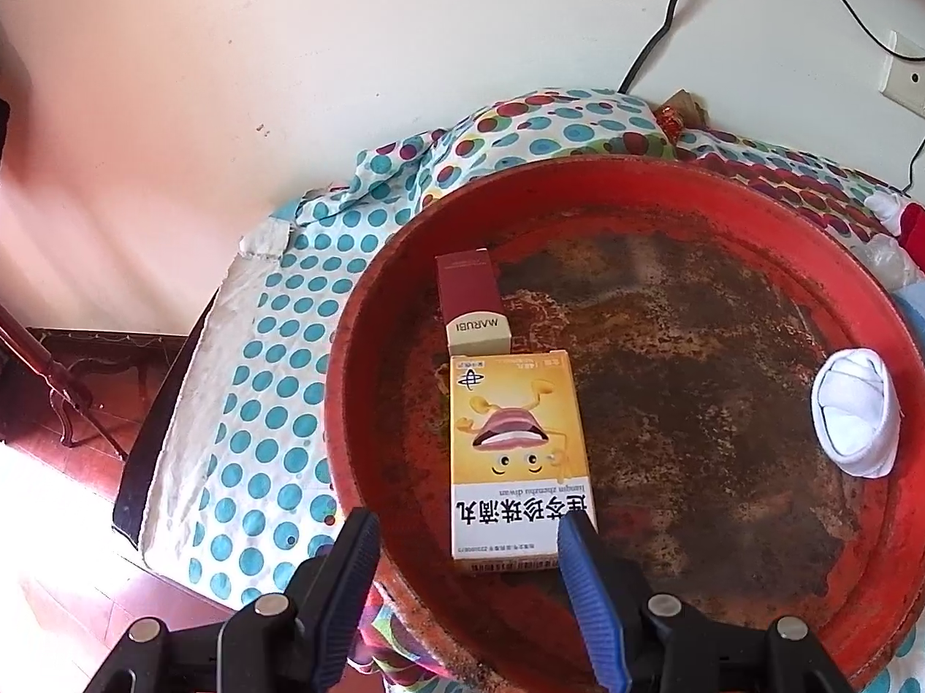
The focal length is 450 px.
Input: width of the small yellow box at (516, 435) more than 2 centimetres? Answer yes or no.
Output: yes
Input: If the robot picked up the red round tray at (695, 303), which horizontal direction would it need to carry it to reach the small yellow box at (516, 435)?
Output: left
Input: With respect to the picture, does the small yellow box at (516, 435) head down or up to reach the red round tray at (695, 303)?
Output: up
